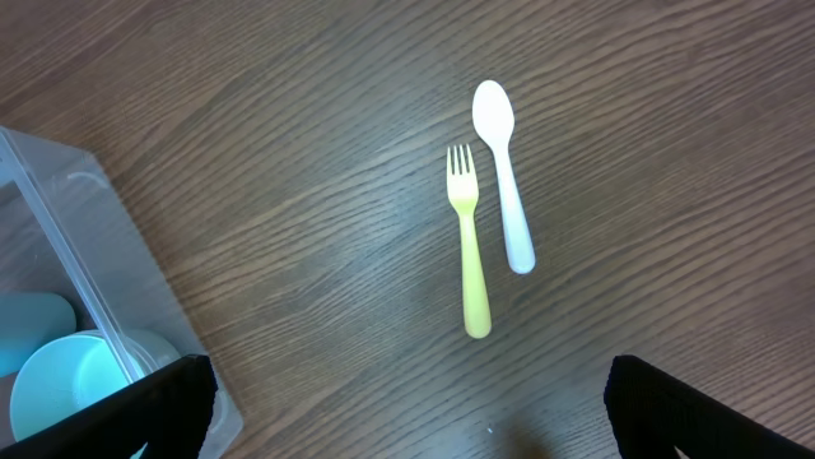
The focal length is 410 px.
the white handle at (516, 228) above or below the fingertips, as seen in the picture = above
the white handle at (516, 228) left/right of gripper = right
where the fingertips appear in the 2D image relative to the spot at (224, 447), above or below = above
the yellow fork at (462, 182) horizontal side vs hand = right
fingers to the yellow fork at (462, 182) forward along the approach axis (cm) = 26.2
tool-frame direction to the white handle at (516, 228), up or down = down
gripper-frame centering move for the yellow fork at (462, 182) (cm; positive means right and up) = (4.8, -3.9)
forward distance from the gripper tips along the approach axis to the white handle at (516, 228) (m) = 0.239
